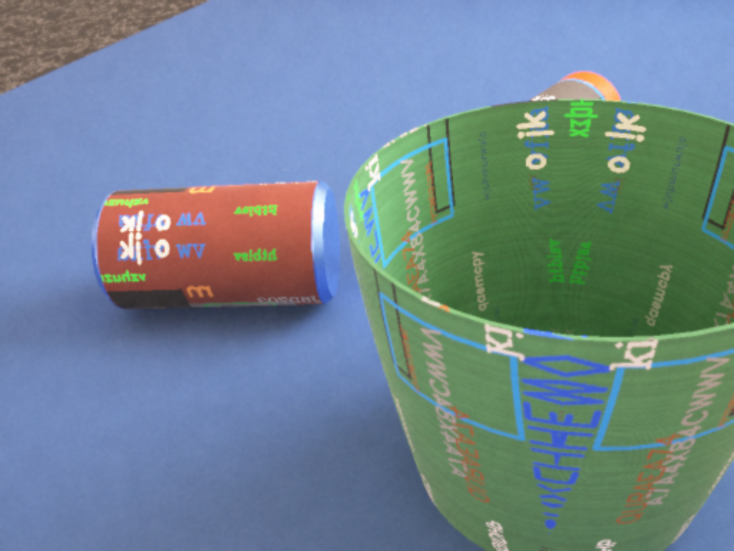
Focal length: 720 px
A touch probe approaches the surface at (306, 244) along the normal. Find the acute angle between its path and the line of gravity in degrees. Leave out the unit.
59

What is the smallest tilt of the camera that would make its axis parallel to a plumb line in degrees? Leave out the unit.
55

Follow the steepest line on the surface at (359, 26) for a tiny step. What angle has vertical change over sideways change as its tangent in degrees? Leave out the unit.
0

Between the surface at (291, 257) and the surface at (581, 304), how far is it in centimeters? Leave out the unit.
14.1

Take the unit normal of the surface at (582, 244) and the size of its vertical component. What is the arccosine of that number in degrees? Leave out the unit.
81

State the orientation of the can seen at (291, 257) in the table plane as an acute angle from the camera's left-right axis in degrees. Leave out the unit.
4

